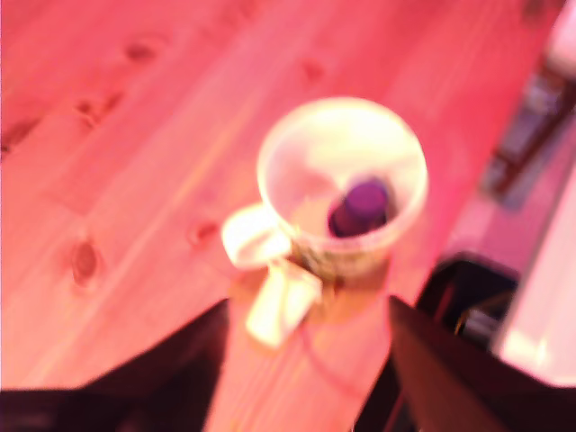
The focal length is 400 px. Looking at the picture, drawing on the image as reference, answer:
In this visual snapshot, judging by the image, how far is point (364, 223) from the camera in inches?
9.08

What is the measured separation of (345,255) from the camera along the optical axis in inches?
7.76

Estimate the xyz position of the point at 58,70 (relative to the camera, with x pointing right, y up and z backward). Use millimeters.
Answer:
(-201, 129, -353)

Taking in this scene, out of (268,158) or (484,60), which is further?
(484,60)

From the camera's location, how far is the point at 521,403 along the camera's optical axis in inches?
2.41

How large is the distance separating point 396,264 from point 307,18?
22.9 centimetres

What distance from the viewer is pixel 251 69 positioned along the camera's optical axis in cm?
33.6

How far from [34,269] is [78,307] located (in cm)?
4.6

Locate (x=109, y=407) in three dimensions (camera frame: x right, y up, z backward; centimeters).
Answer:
(-2.8, -2.9, -6.4)

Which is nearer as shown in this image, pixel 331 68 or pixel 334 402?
pixel 334 402

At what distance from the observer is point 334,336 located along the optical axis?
0.811 ft

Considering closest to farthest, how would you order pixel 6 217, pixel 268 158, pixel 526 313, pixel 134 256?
pixel 268 158 → pixel 526 313 → pixel 134 256 → pixel 6 217

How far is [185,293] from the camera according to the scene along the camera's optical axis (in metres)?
0.266

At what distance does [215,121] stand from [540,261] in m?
0.243

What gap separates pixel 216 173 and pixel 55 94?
0.543 ft

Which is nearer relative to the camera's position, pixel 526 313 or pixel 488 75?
pixel 526 313

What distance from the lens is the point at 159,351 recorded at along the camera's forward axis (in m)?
0.093

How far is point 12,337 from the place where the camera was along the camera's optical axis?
0.866ft

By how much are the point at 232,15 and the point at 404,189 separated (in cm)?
24.7

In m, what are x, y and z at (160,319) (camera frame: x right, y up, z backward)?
(-0.083, -0.064, -0.261)

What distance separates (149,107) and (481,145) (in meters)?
0.255

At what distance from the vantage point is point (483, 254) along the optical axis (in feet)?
3.355

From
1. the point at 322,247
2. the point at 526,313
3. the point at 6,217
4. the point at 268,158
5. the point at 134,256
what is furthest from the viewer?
the point at 6,217
